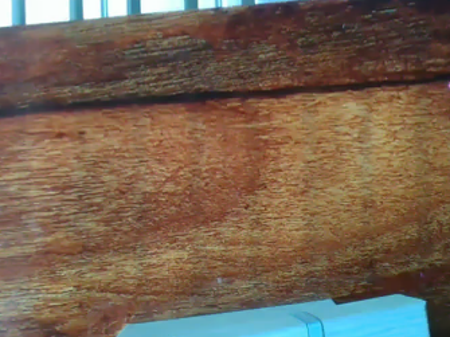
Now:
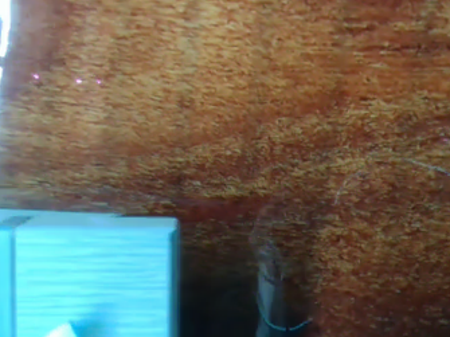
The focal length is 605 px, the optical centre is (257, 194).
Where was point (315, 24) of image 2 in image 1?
out of view
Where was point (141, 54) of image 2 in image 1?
[328, 172]
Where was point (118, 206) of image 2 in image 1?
[324, 293]
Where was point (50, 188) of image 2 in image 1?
[264, 288]
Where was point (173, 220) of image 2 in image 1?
[407, 295]
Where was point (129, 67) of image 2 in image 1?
[320, 183]
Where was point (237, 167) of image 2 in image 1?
[416, 247]
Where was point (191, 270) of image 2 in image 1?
hidden
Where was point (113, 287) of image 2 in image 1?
out of view
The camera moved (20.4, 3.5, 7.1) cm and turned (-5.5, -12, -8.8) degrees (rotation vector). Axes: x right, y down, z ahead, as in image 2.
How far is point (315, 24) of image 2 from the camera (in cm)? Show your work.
Same point in image 1: out of view, so can't triangulate
Estimated depth ≈ 31.2 cm
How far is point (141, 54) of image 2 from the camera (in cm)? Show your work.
Same point in image 1: (328, 172)
Lens distortion: small
With the camera's turn undone = (328, 172) rotated by (5.5, 12, 8.8) degrees = (470, 133)
Shift in x = 470 - 141 = 329 px
Pixels from centre = 470 - 257 = 213 px
Depth = (focal length × move right - pixels from centre × move ahead) / shift = (605 × 20.4 - 213 × 7.1) / 329 = (12342 - 1512.3) / 329 = 10829.7 / 329 = 32.9 cm
